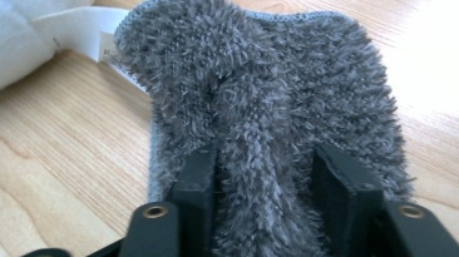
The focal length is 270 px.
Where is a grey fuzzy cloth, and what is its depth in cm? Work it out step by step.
Pixel: (263, 83)
Opposite edges: (151, 172), (395, 119)
Size in the image = √((395 - 151)² + (172 - 119)²) = 250 px
Actual size ≈ 9.1 cm
Depth = focal length × actual size / size in the image = 270 × 9.1 / 250 = 9.8 cm
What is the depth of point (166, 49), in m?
0.092
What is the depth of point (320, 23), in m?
0.112
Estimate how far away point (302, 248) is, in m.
0.077
